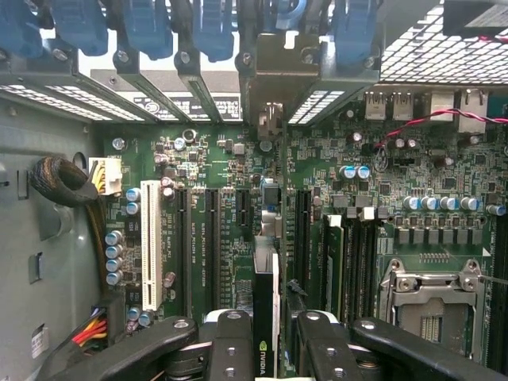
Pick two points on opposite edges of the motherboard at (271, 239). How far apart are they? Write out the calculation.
Actual span ~ 27.5 cm
Endpoints: (107, 249), (500, 227)
Span in the image = sqrt((500 - 107)**2 + (249 - 227)**2) = 394 px
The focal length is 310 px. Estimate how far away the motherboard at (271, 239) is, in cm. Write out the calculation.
Depth = focal length * actual span / span in the image = 310 * 27.5 / 394 = 21.6 cm
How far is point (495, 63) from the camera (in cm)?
14.2
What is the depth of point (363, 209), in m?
0.20
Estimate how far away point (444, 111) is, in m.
0.17
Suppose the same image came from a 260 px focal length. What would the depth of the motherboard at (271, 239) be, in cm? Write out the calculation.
Depth = focal length * actual span / span in the image = 260 * 27.5 / 394 = 18.1 cm
